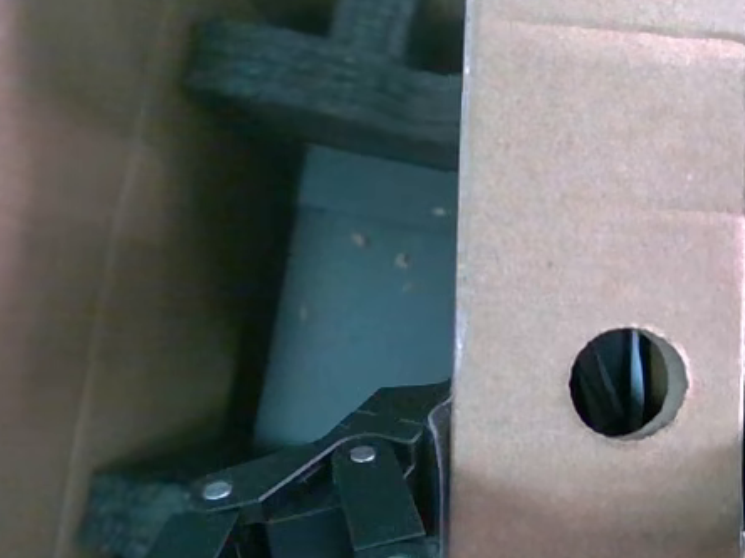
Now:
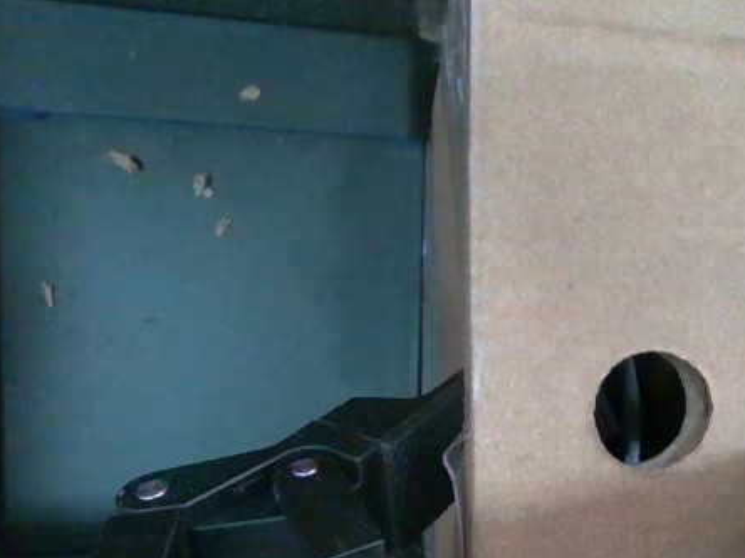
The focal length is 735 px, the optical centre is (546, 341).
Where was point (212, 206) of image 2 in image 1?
[405, 274]
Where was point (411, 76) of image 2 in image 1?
hidden
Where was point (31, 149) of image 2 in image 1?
[312, 228]
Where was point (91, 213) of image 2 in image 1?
[336, 269]
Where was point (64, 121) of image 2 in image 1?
[333, 214]
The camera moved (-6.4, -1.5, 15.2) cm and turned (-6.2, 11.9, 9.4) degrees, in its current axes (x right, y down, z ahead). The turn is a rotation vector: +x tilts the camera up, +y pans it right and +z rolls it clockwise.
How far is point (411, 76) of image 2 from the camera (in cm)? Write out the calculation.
Match in image 1: hidden, so can't triangulate
Estimated depth ≈ 30.2 cm
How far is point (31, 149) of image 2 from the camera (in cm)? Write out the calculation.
Match in image 1: (312, 228)
Lens distortion: too large to triangulate
Estimated depth ≈ 28.9 cm
